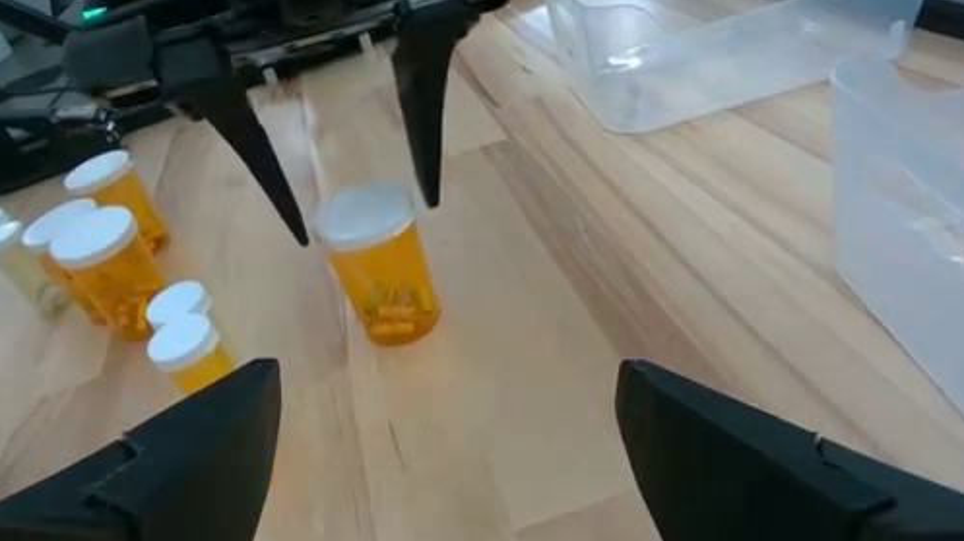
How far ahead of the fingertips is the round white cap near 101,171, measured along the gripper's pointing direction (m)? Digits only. 0.307
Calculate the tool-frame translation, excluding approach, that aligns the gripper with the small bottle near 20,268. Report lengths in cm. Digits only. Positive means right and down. (-25.3, 8.1)
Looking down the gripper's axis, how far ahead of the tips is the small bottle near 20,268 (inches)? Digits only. 11.0
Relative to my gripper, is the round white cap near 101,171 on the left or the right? left
